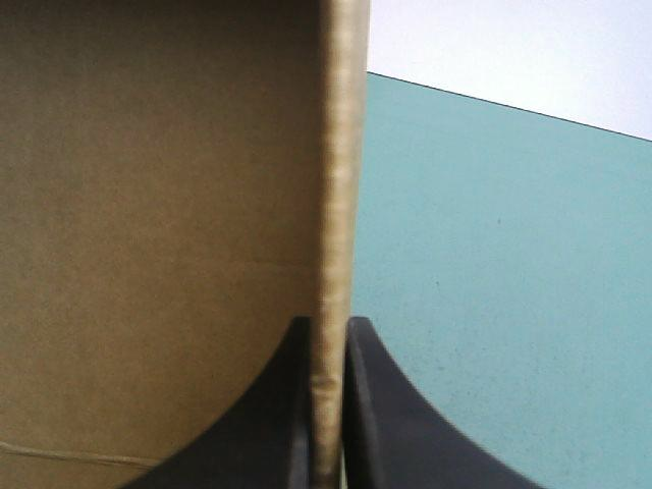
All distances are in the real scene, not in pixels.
What's the distance between the spot at pixel (403, 168) and the spot at pixel (601, 424)? Answer in a sentence.
That's roughly 261 millimeters.
More than 350 millimeters between the camera and the spot at pixel (239, 31)?
Nope.
What distance separates the spot at pixel (479, 45) from the camera? Answer in a sentence.
I'd estimate 559 millimeters.
I need to know which of the spot at pixel (331, 352) and the spot at pixel (601, 424) is farther from the camera. Answer in a sentence.
The spot at pixel (601, 424) is farther.
please estimate depth for the spot at pixel (436, 385)
Tell me briefly.
Estimated at 387 millimeters.
At what distance from the camera does the spot at pixel (533, 185) appear? Tell me briefly.
Estimated at 480 millimeters.
